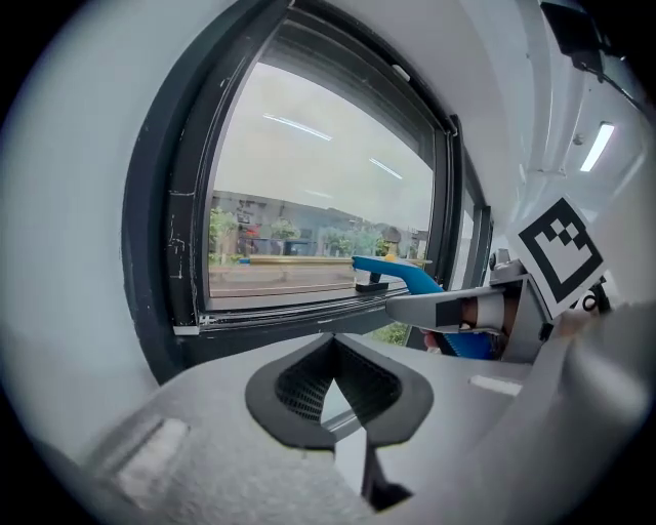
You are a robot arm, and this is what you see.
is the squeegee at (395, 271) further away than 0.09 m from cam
yes
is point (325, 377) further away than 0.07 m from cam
yes
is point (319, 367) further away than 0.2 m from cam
no
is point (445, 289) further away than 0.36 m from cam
yes
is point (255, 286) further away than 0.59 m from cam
no
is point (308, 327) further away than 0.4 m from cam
no
